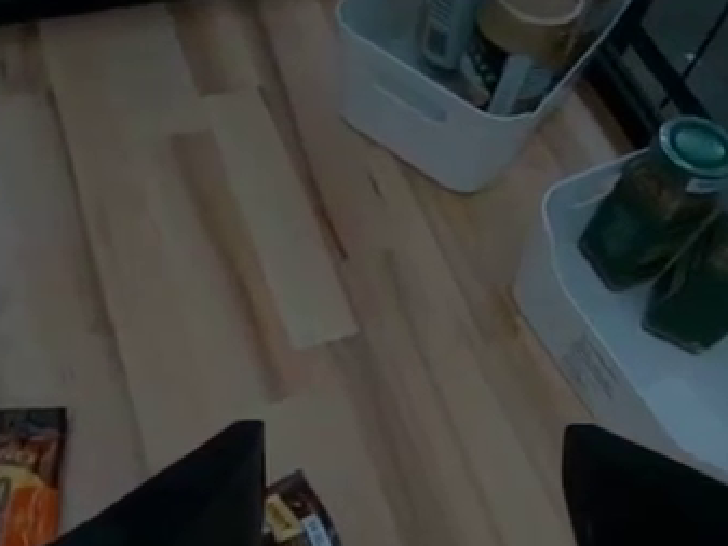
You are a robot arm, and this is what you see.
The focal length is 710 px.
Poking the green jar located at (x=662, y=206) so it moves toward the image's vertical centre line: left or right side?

right

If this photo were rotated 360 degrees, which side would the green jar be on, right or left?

right

